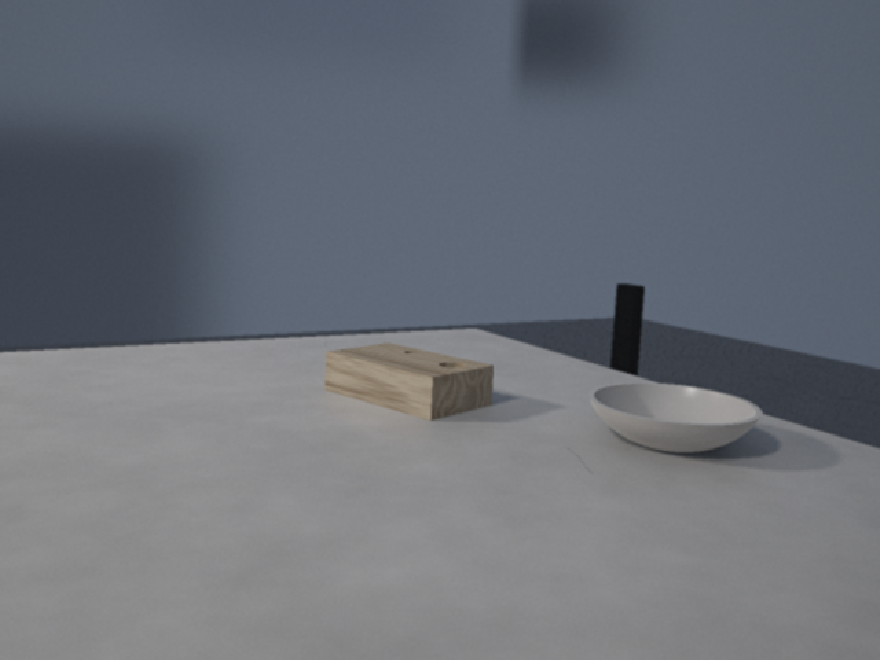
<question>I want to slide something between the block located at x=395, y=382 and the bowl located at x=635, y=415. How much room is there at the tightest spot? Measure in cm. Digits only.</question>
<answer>7</answer>
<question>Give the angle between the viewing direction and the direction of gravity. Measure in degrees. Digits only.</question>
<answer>81</answer>
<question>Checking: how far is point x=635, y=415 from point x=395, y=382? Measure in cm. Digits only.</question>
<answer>14</answer>
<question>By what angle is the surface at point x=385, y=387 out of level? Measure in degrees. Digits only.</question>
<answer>90</answer>
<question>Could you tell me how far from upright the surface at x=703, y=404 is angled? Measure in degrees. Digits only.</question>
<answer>38</answer>
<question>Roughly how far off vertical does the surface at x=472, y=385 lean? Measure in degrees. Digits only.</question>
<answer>0</answer>
